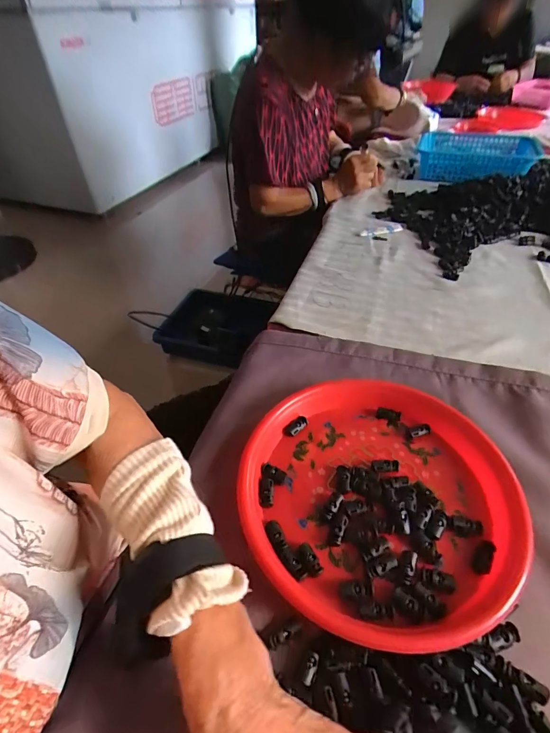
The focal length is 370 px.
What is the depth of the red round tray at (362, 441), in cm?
35.8
